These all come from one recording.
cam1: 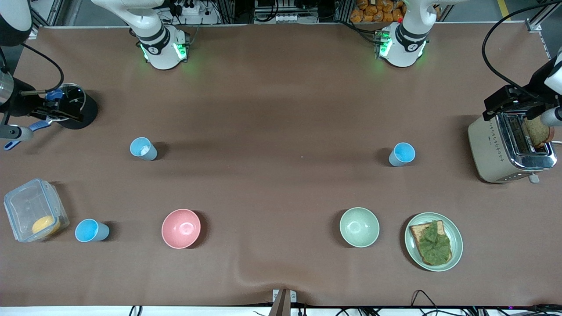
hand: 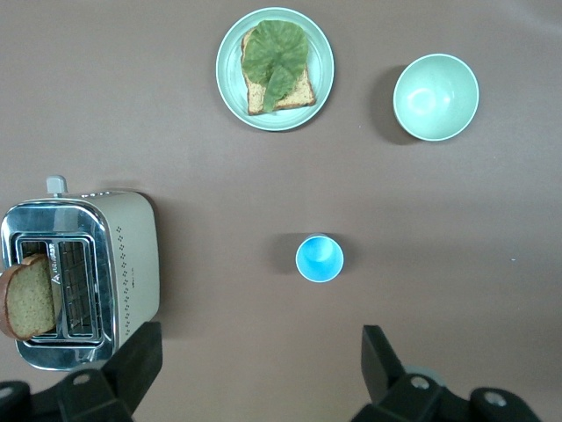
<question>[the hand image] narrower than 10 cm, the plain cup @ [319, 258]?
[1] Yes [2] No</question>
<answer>[1] Yes</answer>
